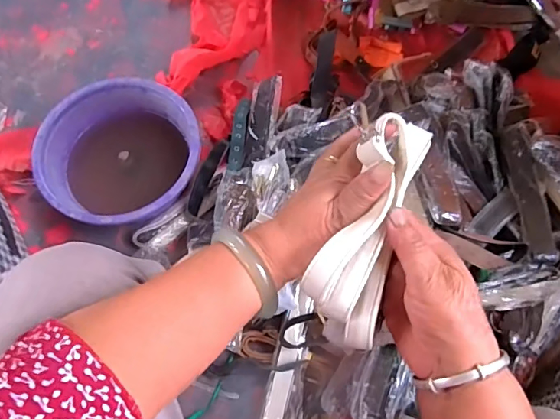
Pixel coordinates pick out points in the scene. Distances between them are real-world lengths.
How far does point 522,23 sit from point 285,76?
1.845 ft

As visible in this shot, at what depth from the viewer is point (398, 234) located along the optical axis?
12.15 inches

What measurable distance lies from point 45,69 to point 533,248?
3.417 feet

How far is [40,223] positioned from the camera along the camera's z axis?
0.908 meters

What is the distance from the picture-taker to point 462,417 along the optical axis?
0.937 feet

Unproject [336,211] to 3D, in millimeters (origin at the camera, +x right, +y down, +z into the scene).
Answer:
(41, 1, 330)

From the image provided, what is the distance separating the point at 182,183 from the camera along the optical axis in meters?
0.800

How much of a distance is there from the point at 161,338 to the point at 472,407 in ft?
0.645

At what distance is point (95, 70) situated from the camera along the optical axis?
104.8 cm

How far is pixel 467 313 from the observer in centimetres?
29.0

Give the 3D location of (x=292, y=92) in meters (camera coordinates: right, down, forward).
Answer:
(0.028, -0.255, 1.011)

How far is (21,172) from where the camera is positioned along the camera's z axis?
0.933 metres

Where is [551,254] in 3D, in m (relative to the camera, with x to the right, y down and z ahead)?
(0.427, 0.070, 0.728)

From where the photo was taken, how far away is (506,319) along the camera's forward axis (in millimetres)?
751

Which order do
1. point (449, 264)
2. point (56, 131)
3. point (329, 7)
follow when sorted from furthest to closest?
point (329, 7) > point (56, 131) > point (449, 264)

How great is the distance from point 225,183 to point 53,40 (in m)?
0.605

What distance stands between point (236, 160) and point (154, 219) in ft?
0.627

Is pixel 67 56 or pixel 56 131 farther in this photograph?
pixel 67 56

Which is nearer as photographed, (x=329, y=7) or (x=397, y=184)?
(x=397, y=184)

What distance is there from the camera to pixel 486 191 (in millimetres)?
812

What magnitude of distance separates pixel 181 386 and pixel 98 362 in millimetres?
59

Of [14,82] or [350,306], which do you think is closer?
[350,306]

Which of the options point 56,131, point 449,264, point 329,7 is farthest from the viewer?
point 329,7
